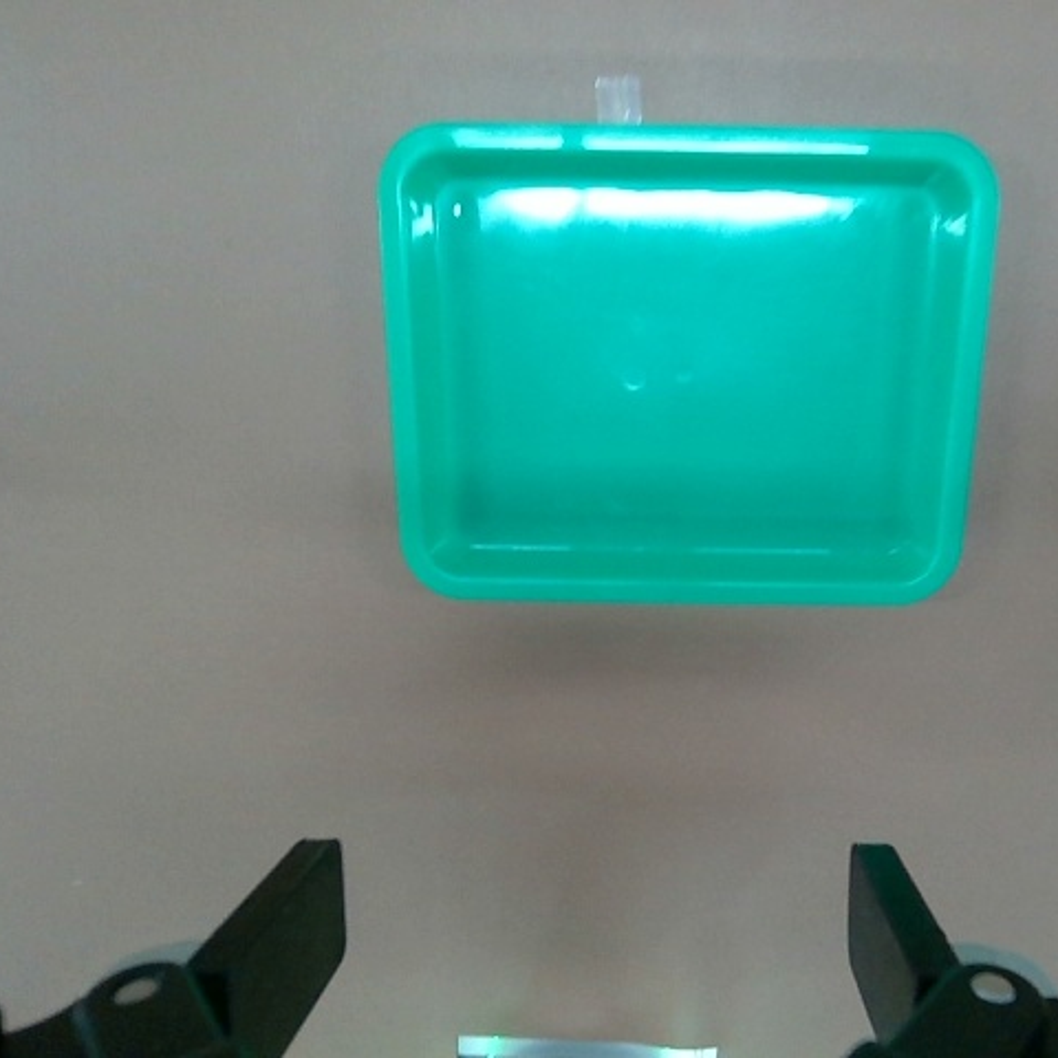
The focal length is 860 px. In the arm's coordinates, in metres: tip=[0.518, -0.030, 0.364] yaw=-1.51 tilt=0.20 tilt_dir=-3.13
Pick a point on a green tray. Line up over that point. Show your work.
Green tray: at (686, 351)
Spot straight below the gripper: (639, 465)
Error right in the picture: about 0.029 m
Error up in the picture: about 0.067 m
Picture right, in the arm's axes = (cos(yaw), sin(yaw)) = (cos(-1.51), sin(-1.51)) = (0.061, -0.998)
Picture up, in the arm's axes = (-sin(yaw), cos(yaw)) = (0.998, 0.061)
Move = error right * picture right + error up * picture up = 0.029 * (0.061, -0.998) + 0.067 * (0.998, 0.061) = (0.069, -0.025) m
Target = tip + move = (0.518, -0.030) + (0.069, -0.025) = (0.587, -0.055) m
Distance to move = sqrt(0.069^2 + (-0.025)^2) = 0.073 m
Lined up before moving (within 0.02 m)? 0.073 >= 0.02, so no
